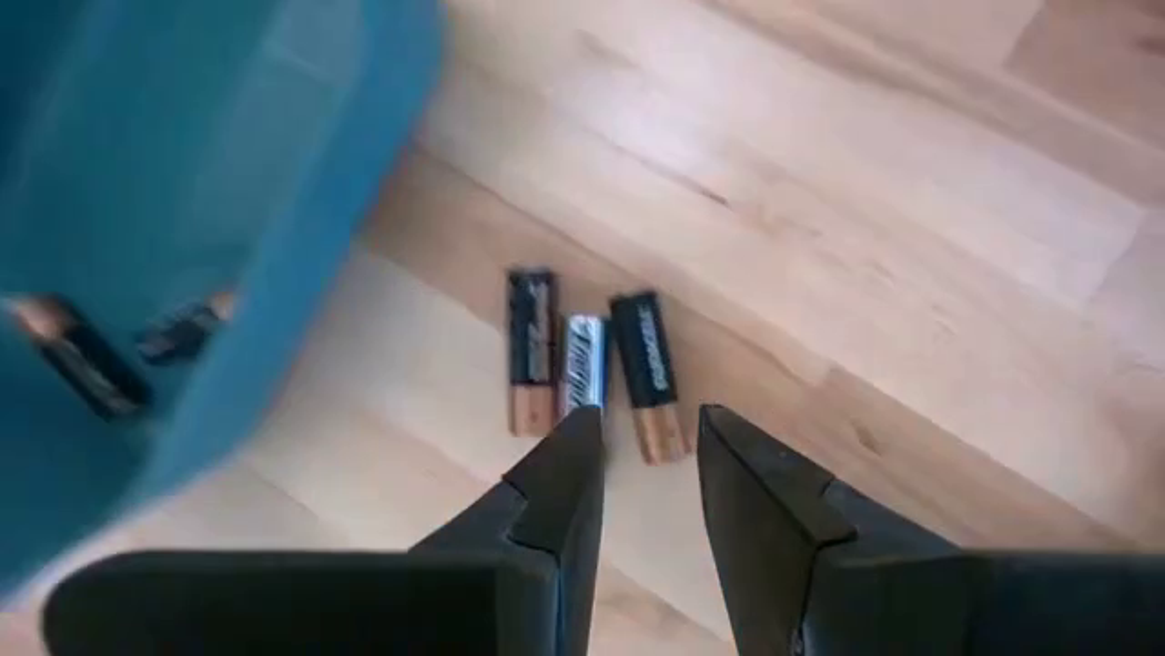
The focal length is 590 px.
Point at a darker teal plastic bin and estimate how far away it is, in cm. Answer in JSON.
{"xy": [208, 117], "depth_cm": 19.2}
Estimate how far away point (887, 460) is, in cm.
16.6
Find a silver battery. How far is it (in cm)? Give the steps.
Location: (585, 328)
Edges: (563, 365), (607, 367)
Span in the image = sqrt((607 - 563)**2 + (367 - 365)**2) = 44 px
Physical span ~ 1.2 cm
Distance from the camera = focal length * physical span / span in the image = 590 * 1.2 / 44 = 16.1 cm
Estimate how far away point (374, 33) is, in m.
0.128
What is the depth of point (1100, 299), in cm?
15.4
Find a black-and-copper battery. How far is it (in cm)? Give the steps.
Location: (638, 317)
Edges: (630, 295), (669, 460)
Span in the image = sqrt((669 - 630)**2 + (460 - 295)**2) = 170 px
Physical span ~ 4.8 cm
Distance from the camera = focal length * physical span / span in the image = 590 * 4.8 / 170 = 16.7 cm
